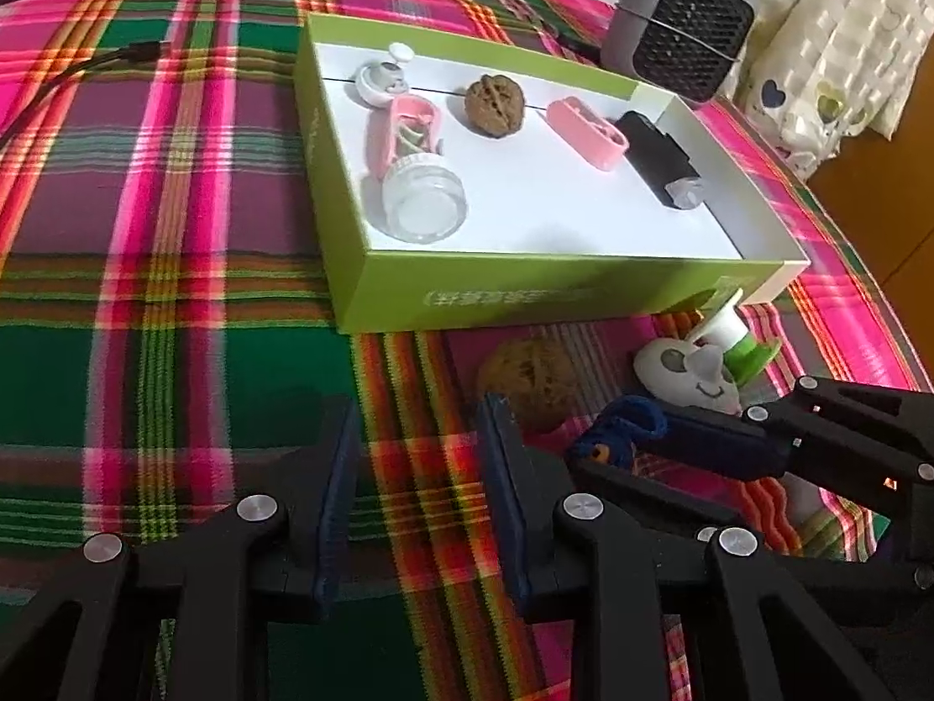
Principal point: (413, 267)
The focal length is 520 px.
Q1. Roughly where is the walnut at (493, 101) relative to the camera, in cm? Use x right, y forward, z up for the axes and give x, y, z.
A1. (3.5, 22.8, 8.1)

